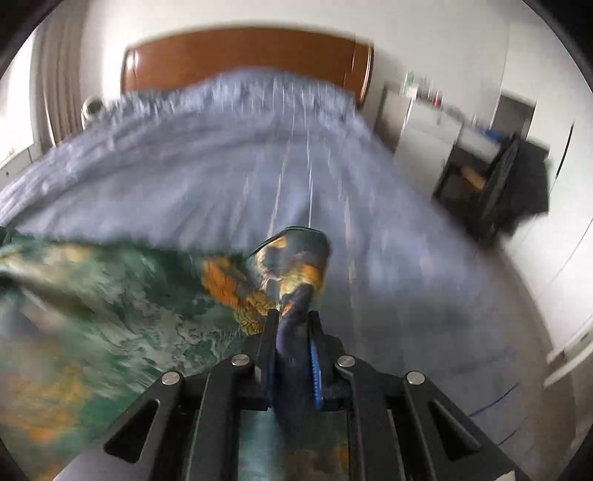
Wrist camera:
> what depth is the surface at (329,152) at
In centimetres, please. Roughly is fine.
approx. 53 centimetres
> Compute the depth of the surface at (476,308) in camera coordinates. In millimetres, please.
approx. 207 millimetres
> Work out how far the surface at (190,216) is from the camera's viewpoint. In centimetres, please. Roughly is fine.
approx. 28 centimetres
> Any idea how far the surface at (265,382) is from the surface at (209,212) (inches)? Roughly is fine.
approx. 10 inches
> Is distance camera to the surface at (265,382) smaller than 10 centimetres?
yes
